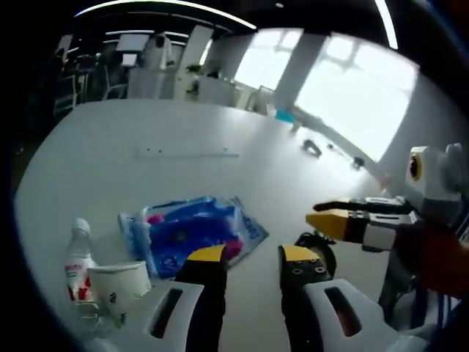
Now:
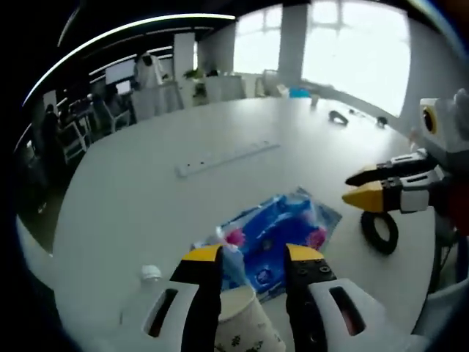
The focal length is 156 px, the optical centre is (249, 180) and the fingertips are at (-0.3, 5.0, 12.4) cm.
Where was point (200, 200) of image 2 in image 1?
[143, 182]
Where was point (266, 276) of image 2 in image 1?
[171, 263]
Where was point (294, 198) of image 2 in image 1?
[223, 202]
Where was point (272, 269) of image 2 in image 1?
[178, 260]
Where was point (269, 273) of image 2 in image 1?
[175, 263]
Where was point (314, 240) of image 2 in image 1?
[231, 248]
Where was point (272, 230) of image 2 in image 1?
[187, 223]
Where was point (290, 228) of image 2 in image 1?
[207, 228]
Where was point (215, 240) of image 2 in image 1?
[139, 217]
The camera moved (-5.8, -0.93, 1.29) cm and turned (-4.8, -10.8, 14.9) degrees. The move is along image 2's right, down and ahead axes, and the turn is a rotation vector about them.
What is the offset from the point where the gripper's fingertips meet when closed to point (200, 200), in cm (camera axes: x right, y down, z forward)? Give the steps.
Match in image 1: (143, 182)
Lens distortion: too large to triangulate
Depth: about 27.4 cm
Right of the camera: about -9.0 cm
Down from the camera: about 3.7 cm
Offset = (right, down, depth) - fingertips = (-9.0, 3.7, 27.4) - (-0.3, 5.0, 12.4) = (-8.7, -1.3, 15.0) cm
Between the fingers? no
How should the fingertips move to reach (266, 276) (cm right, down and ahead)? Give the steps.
Match in image 1: (171, 263)
Lens distortion: too large to triangulate
Depth: about 16.2 cm
Right of the camera: about 2.0 cm
Down from the camera: about 11.6 cm
Offset = (right, down, depth) - fingertips = (2.0, 11.6, 16.2) - (-0.3, 5.0, 12.4) = (2.3, 6.6, 3.8) cm
Between the fingers? no
